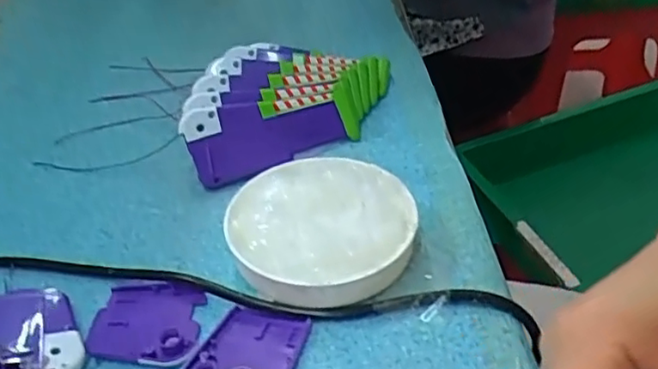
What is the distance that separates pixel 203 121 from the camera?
16.65 inches

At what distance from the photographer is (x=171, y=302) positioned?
354 millimetres

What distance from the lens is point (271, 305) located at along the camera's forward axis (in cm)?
33.8

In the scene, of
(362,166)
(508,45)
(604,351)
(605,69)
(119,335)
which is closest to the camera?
(604,351)

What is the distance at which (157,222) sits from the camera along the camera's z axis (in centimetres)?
40.8

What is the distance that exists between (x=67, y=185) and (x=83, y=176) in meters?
0.012

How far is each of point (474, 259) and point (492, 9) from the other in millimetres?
483

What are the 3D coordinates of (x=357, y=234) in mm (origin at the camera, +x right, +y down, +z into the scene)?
(16, 27, 345)

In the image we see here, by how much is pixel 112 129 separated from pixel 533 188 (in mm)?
584

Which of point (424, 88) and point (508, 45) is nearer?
point (424, 88)

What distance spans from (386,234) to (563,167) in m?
0.610

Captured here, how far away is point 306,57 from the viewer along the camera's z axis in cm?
49.3

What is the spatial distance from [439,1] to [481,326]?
0.580 metres

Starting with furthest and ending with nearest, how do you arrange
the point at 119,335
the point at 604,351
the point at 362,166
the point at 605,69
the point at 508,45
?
the point at 605,69 > the point at 508,45 > the point at 362,166 > the point at 119,335 > the point at 604,351

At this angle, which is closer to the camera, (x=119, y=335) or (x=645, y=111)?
(x=119, y=335)

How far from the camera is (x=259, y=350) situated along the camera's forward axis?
0.324 metres

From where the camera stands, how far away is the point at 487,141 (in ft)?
2.632

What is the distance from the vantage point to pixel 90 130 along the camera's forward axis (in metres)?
0.490

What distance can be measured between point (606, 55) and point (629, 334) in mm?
1536

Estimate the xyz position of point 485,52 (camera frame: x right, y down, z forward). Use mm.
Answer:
(194, -163, 792)

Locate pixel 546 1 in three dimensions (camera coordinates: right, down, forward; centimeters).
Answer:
(26.8, -22.5, 78.6)

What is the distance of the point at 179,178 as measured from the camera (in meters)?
0.432

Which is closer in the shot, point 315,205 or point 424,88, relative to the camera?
point 315,205
